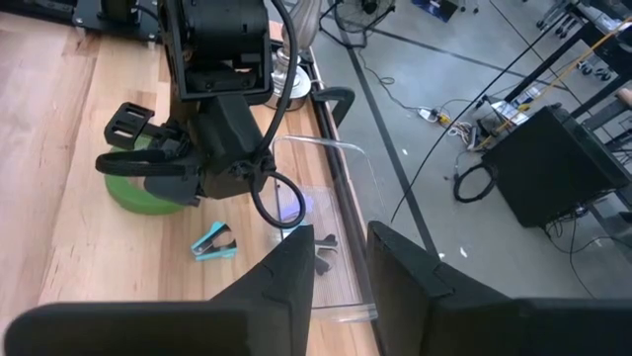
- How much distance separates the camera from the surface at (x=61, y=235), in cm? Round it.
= 36
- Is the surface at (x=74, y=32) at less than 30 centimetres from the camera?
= No
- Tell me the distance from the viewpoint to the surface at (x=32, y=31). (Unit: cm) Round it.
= 50
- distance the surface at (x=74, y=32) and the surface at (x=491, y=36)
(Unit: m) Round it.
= 4.95
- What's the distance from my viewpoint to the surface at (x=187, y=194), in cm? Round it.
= 31
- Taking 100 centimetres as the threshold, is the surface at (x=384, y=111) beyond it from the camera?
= Yes
